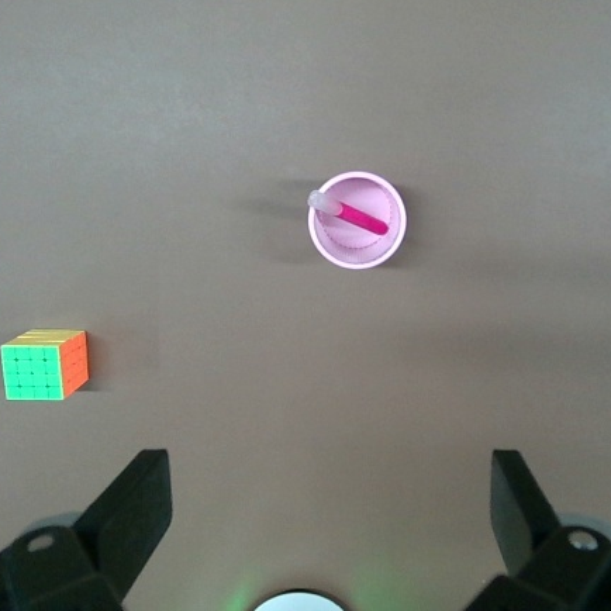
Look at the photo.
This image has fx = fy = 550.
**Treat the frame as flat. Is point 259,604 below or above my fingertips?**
below

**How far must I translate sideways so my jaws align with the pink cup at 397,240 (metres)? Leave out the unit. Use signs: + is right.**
+0.040

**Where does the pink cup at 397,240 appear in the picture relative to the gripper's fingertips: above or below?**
above

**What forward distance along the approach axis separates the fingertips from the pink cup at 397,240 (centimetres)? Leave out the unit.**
36.8

